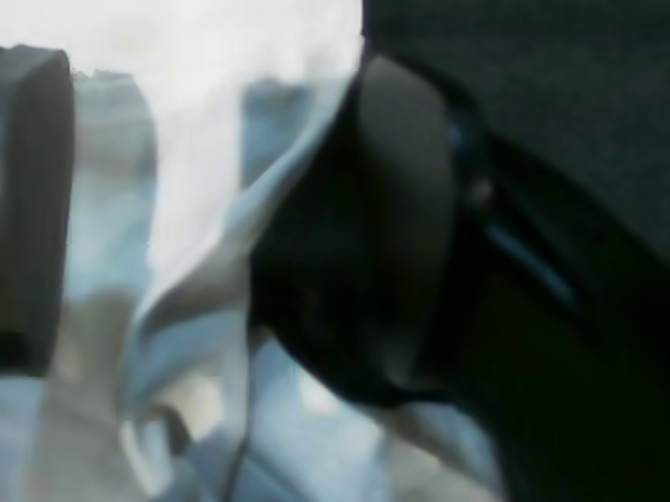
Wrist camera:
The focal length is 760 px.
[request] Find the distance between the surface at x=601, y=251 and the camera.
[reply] 78 mm
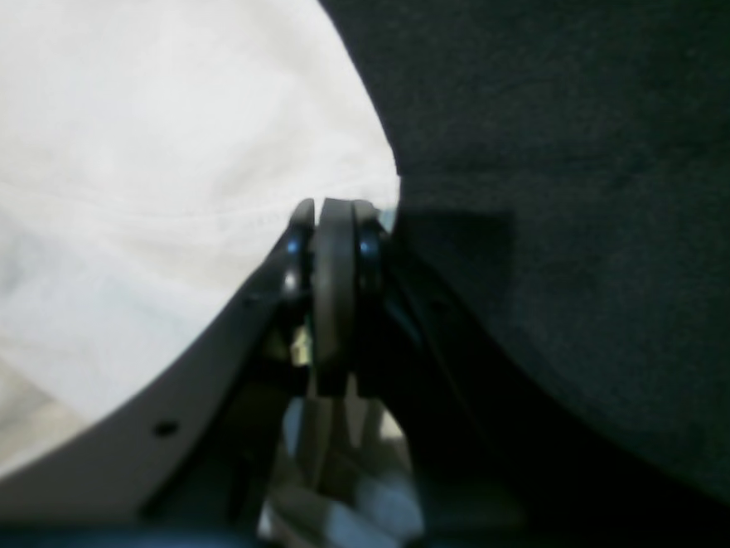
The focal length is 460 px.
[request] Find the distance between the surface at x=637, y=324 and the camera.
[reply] 138 mm
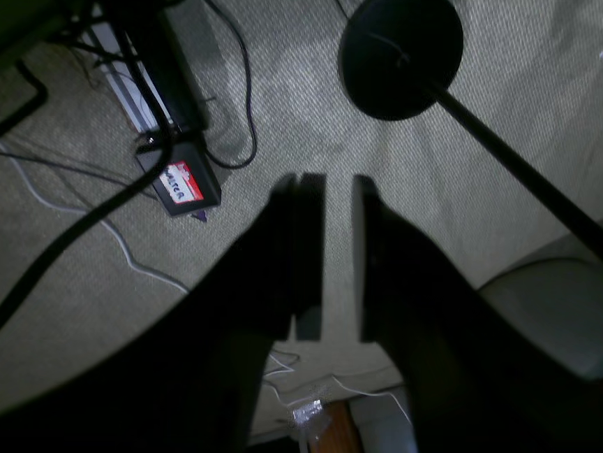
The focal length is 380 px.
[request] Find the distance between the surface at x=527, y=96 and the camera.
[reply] 729 mm
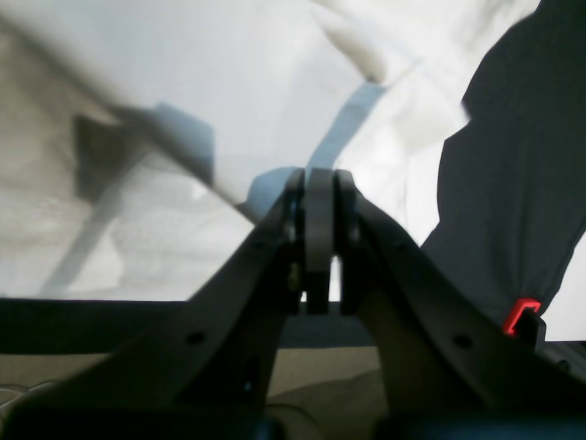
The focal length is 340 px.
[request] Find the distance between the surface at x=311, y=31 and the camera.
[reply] 154 mm
